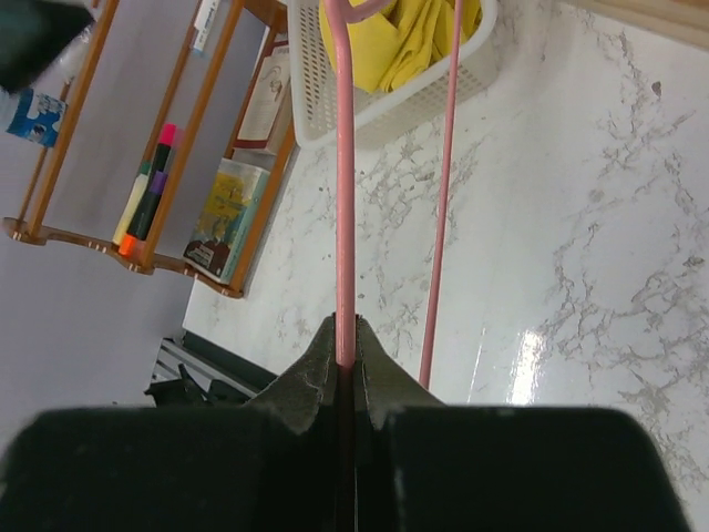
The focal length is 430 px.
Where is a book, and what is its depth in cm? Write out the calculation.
Pixel: (219, 233)
Edge pixels: (204, 273), (248, 164)
Size in pixels = √((248 - 204)² + (273 - 164)²) = 118 px
Real size ≈ 19.7 cm
Depth = focal length · real size / size in pixels = 430 · 19.7 / 118 = 71.8 cm
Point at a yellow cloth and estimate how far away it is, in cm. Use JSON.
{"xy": [400, 41], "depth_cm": 41.5}
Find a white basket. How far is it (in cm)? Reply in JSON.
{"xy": [384, 116], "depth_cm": 49.8}
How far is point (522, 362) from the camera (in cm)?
41.0
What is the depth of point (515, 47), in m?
0.49
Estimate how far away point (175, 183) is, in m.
0.63
